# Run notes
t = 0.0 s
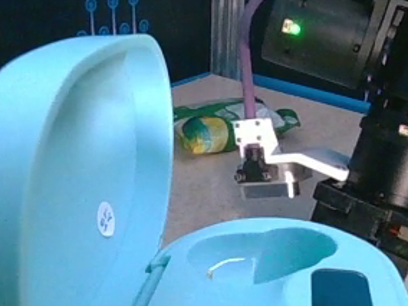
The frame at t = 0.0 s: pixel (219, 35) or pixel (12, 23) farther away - Pixel (219, 35)
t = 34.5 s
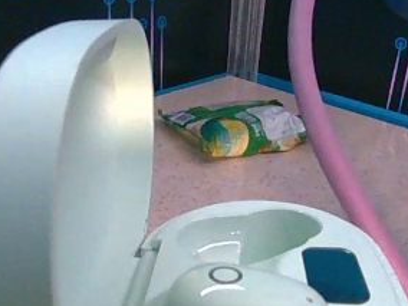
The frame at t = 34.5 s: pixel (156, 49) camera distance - 79 cm
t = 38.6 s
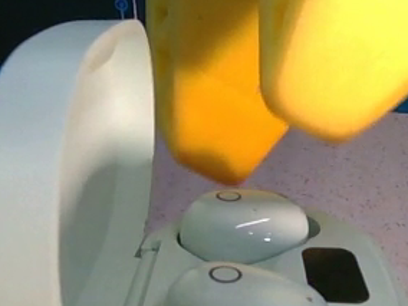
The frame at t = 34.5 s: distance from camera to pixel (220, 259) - 10 cm
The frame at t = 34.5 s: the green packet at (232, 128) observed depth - 59 cm
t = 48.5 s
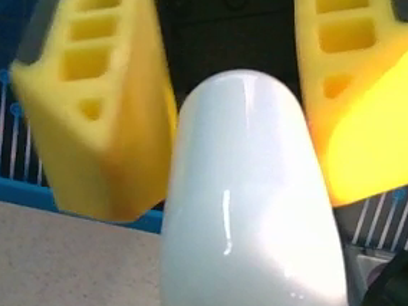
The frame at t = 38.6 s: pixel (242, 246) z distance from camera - 9 cm
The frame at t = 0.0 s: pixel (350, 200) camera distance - 29 cm
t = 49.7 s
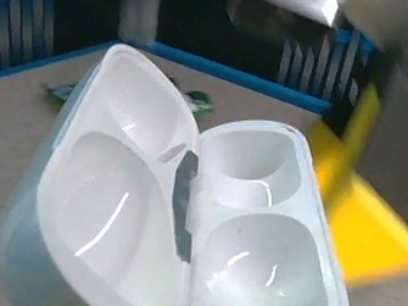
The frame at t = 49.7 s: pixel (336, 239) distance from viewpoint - 17 cm
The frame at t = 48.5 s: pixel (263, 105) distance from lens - 7 cm
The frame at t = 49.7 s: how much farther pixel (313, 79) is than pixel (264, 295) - 73 cm
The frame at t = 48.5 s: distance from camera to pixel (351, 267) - 68 cm
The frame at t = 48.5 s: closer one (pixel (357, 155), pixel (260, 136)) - Pixel (260, 136)
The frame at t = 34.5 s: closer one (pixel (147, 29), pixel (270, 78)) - Pixel (147, 29)
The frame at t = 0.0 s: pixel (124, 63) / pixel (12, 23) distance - 61 cm
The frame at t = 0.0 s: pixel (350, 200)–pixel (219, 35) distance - 67 cm
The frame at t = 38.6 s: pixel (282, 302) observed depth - 6 cm
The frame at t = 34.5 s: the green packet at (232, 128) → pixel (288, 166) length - 7 cm
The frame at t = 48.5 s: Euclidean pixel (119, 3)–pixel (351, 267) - 61 cm
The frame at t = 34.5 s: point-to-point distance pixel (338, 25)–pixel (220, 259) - 77 cm
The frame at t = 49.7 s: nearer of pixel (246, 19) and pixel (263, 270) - Pixel (263, 270)
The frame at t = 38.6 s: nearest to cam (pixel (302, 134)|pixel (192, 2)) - Pixel (192, 2)
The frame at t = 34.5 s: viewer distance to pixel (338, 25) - 81 cm
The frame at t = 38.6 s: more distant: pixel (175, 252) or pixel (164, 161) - Pixel (164, 161)
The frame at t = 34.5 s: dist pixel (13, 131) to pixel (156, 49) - 75 cm
